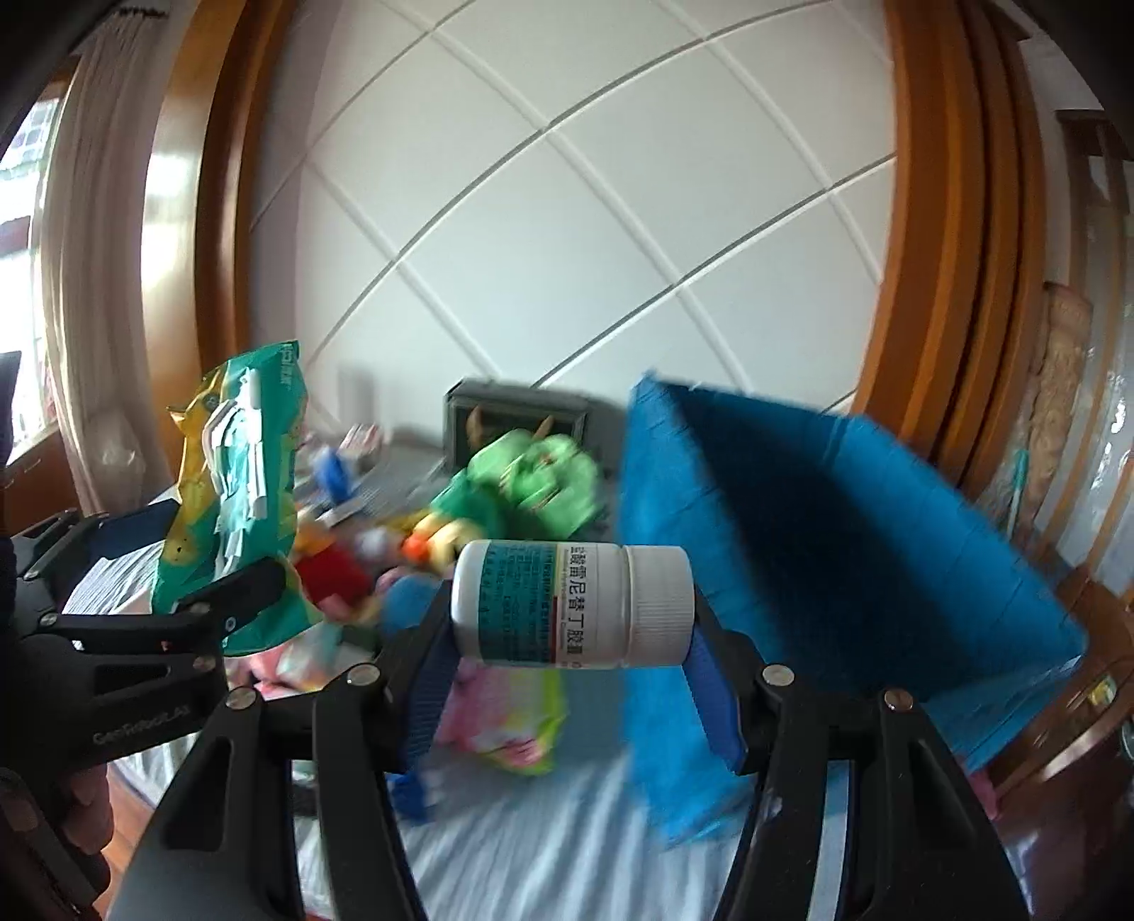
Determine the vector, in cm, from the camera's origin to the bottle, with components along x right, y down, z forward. (-0.8, 2.8, 9.8)
